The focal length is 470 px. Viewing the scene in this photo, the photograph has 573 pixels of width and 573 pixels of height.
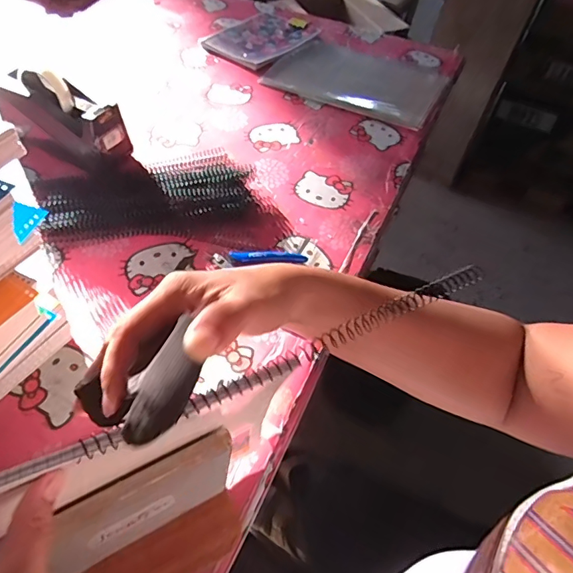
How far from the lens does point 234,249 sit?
585mm

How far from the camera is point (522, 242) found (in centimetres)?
191.6

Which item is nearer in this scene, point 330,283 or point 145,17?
point 330,283

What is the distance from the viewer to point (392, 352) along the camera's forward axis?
1.101 ft

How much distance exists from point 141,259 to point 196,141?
0.820ft

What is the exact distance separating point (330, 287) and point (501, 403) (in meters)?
0.16

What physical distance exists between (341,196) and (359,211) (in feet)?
0.11

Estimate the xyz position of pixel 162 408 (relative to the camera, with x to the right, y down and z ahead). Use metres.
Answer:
(-0.051, 0.049, 0.192)

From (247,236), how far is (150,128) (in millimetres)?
294

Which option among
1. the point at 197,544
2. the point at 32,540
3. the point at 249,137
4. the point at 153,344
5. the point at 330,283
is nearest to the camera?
the point at 32,540

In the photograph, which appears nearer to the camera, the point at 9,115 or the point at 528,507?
the point at 528,507

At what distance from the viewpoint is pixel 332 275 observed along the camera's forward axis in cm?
30.9

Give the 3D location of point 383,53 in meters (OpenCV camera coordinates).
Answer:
(0.206, -0.499, 0.974)

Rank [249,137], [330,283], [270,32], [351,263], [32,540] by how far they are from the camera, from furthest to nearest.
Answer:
[270,32] → [249,137] → [351,263] → [330,283] → [32,540]

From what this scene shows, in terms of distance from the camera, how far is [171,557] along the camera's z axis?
1.258 feet

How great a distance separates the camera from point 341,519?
808mm

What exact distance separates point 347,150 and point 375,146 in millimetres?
52

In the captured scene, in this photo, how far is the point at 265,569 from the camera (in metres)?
0.54

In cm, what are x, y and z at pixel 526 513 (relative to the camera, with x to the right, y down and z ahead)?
(12.6, 11.9, 27.0)

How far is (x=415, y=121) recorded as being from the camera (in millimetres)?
808

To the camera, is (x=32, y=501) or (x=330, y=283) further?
(x=330, y=283)

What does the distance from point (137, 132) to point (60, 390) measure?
0.46m

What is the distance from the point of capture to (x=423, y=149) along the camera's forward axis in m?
1.84
